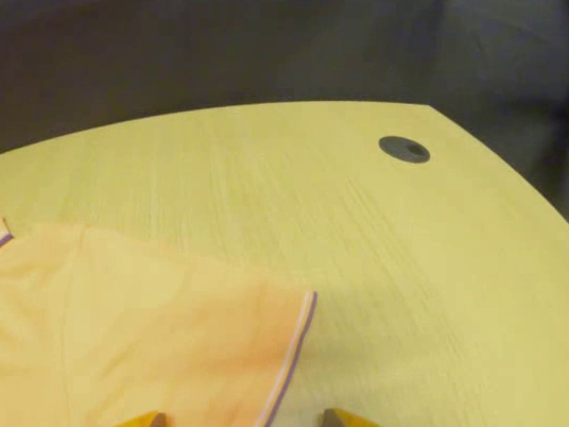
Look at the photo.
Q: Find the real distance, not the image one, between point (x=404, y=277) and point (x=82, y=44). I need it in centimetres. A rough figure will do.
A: 41
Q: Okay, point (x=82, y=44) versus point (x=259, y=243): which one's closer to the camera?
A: point (x=259, y=243)
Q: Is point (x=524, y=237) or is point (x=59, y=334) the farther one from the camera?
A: point (x=524, y=237)
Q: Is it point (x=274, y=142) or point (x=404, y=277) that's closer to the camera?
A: point (x=404, y=277)
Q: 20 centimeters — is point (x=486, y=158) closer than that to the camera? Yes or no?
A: No
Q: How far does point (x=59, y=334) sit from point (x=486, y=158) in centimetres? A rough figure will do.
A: 44
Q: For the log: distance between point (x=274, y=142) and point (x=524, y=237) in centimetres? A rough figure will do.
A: 25
